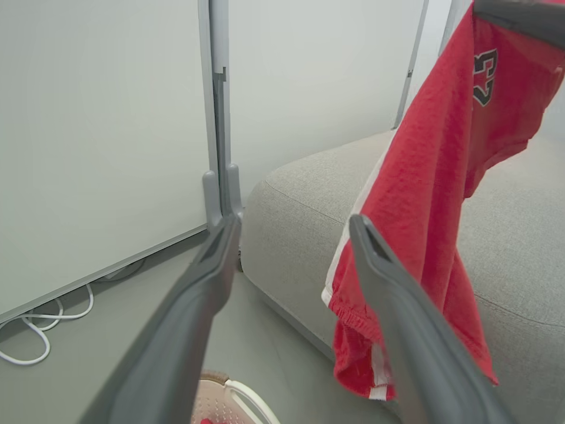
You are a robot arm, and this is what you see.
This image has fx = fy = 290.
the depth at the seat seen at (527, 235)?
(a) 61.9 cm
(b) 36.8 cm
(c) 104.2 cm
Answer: b
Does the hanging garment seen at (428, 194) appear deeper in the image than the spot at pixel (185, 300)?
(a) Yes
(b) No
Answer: a
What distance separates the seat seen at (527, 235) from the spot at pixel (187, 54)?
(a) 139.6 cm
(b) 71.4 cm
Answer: b
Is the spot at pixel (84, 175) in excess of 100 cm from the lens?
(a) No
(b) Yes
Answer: a
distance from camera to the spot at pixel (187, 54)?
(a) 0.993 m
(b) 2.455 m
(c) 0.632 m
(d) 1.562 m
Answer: c
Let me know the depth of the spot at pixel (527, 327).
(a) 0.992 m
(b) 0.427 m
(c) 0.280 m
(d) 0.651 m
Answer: c
